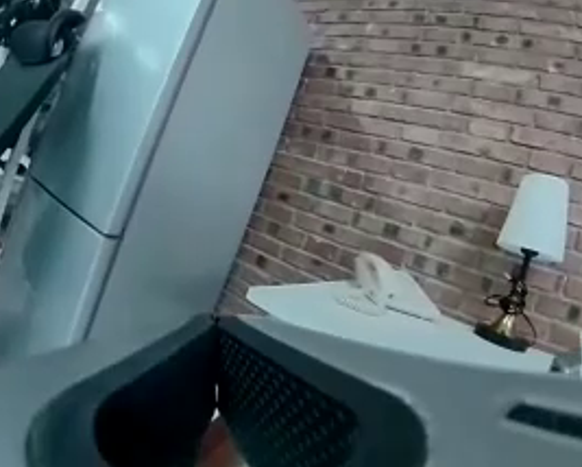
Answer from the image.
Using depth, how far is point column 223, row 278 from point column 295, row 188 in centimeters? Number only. 37.4
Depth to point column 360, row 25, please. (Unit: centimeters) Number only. 103.8
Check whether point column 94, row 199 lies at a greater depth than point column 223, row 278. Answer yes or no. no
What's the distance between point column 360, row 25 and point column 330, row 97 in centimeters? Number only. 29.9
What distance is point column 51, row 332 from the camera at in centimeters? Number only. 63.1
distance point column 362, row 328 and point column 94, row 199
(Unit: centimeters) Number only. 56.2
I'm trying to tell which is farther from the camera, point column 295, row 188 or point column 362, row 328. point column 295, row 188
